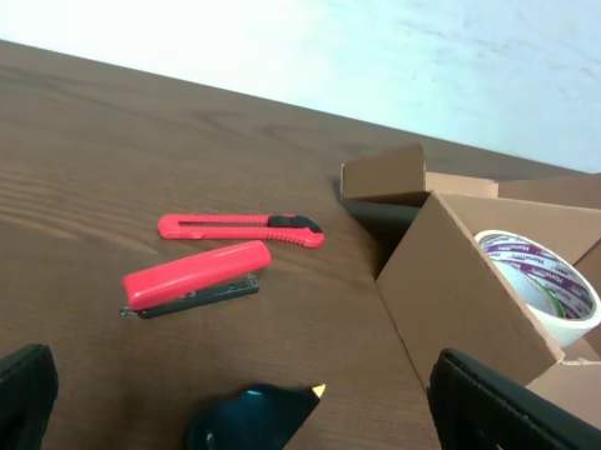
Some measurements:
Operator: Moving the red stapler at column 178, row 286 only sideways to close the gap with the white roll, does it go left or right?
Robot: right
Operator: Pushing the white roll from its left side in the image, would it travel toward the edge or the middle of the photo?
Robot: the edge
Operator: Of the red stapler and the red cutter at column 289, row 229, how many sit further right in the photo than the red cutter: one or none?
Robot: none
